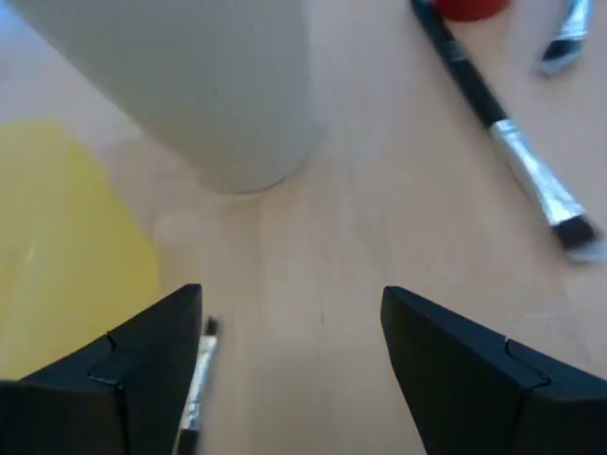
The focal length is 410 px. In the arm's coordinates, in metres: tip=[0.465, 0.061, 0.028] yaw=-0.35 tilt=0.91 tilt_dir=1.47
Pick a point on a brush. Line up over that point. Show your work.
Brush: at (579, 235)
Going straight down, the gripper lands at: (314, 334)
Offset right in the picture ≈ 0.081 m
Offset up in the picture ≈ 0.020 m
Picture right, in the arm's axes = (cos(yaw), sin(yaw)) = (cos(-0.35), sin(-0.35)) = (0.939, -0.343)
Picture up, in the arm's axes = (-sin(yaw), cos(yaw)) = (0.343, 0.939)
Move = offset right × picture right + offset up × picture up = 0.081 × (0.939, -0.343) + 0.020 × (0.343, 0.939) = (0.083, -0.009) m
Target = tip + move = (0.465, 0.061) + (0.083, -0.009) = (0.548, 0.052) m
Length of the move = √(0.083² + (-0.009)²) = 0.083 m
Lined up before moving (within 0.02 m)? 0.083 ≥ 0.02, so no
